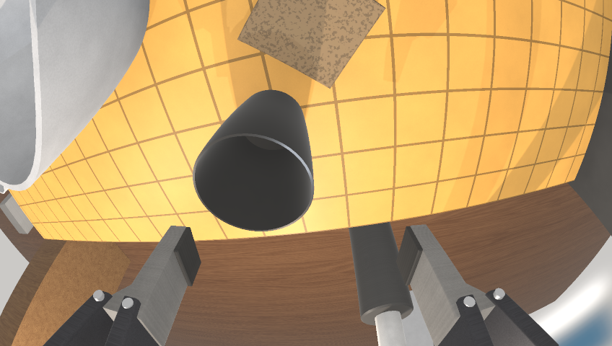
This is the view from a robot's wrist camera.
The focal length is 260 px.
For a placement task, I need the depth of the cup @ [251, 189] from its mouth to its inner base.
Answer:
3.2 inches
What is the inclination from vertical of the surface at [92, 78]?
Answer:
7 degrees
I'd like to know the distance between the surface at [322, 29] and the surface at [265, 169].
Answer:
4.1 inches
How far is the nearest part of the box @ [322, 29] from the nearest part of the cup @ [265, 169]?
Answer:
0.8 inches
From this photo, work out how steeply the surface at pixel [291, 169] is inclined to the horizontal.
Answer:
85 degrees
